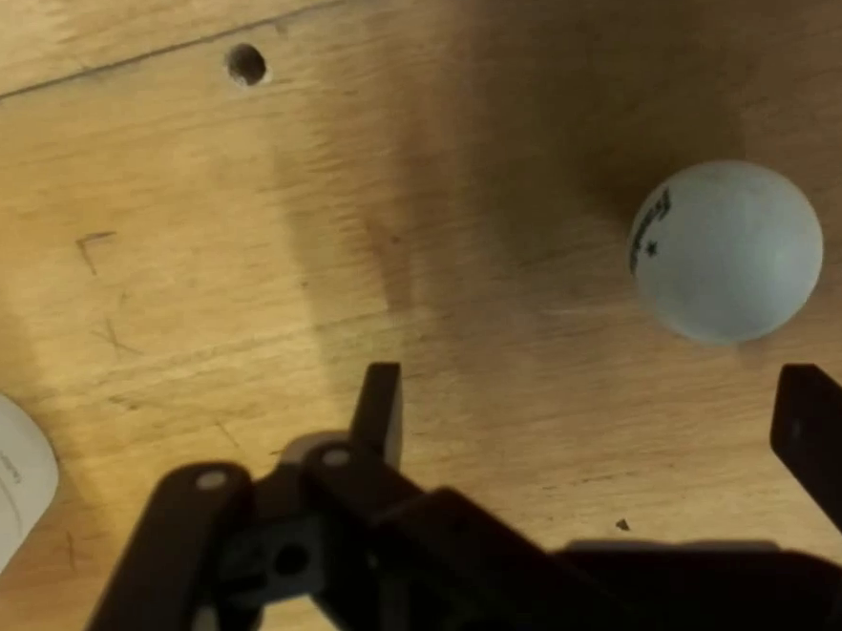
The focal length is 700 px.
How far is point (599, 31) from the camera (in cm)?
16.0
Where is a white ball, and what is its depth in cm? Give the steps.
Position in the image: (727, 251)
Endpoints: (637, 286), (816, 216)
Size in pixels = √((816 - 637)² + (286 - 216)²) = 192 px
Real size ≈ 3.8 cm
Distance = focal length × real size / size in pixels = 700 × 3.8 / 192 = 13.9 cm
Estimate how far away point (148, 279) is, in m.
0.194
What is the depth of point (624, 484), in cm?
20.8
